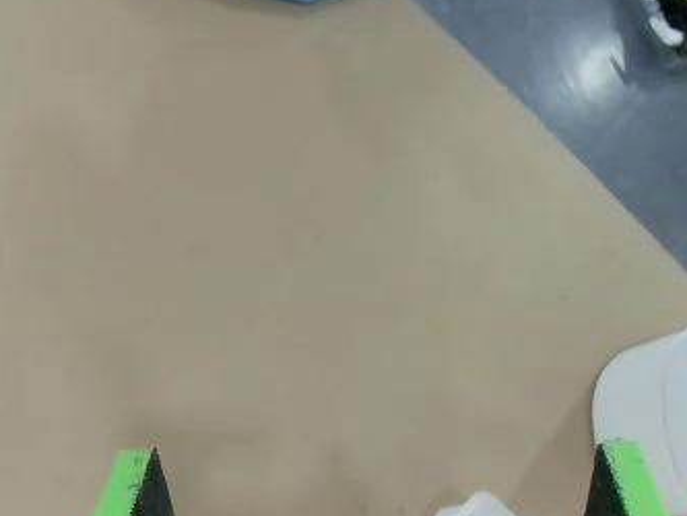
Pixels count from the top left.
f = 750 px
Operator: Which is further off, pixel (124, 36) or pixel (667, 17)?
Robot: Pixel (667, 17)
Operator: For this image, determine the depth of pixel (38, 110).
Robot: Approximately 502 mm
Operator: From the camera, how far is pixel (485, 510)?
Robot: Approximately 414 mm
